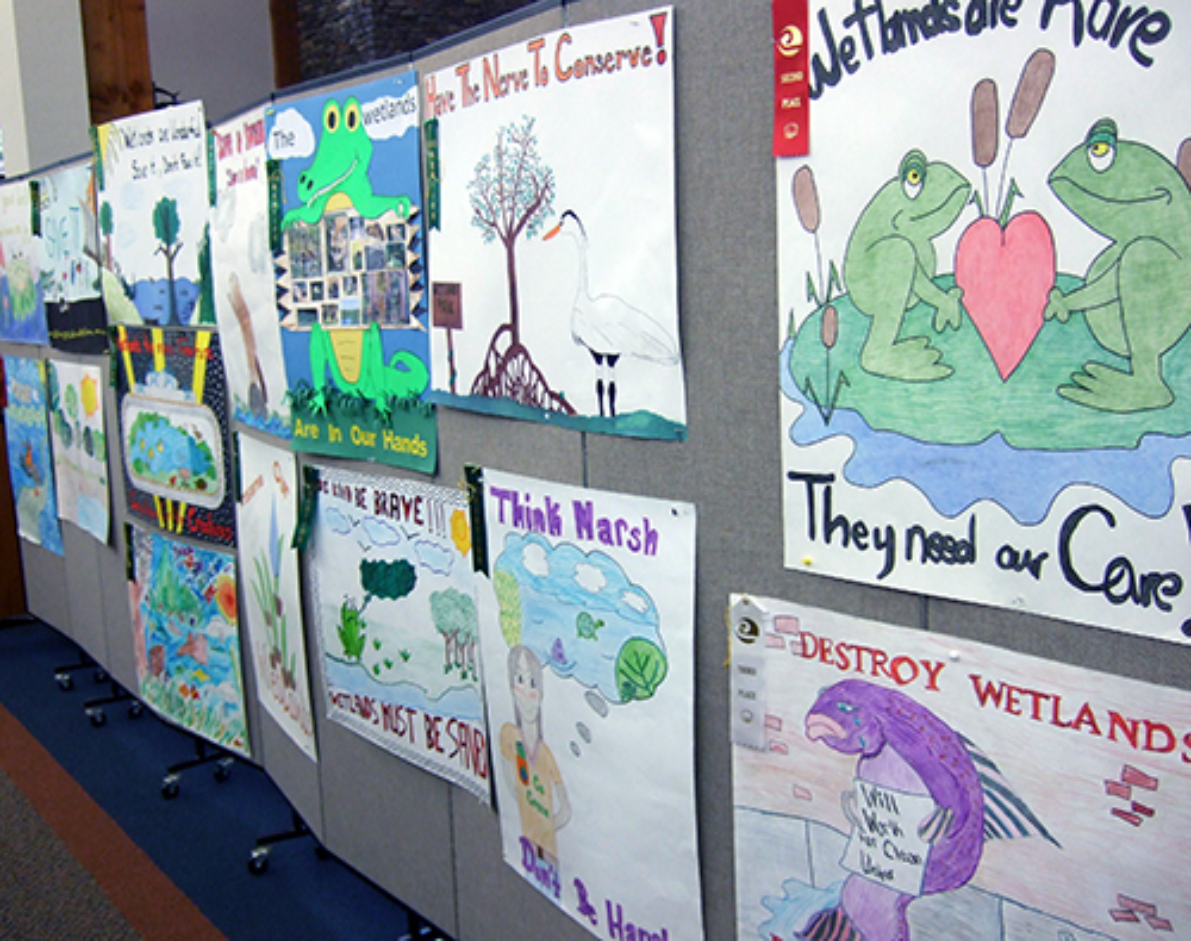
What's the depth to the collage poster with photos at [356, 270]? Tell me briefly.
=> Maybe 2.95 metres.
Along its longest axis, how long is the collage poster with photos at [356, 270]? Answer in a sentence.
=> It comes to about 0.68 metres.
